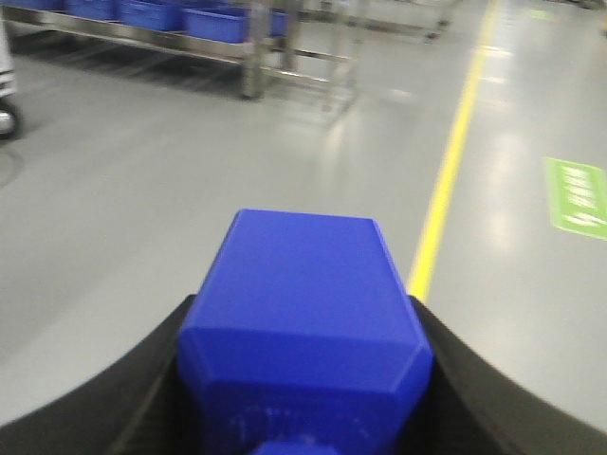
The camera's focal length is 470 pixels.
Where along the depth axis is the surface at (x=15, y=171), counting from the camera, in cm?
206.6 cm

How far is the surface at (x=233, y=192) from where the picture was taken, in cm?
205.7 cm

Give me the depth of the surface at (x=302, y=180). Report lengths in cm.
219.1 cm

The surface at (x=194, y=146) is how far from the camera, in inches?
94.7 in

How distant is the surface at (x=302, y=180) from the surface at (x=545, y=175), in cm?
126.5 cm

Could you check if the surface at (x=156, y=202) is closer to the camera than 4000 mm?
Yes

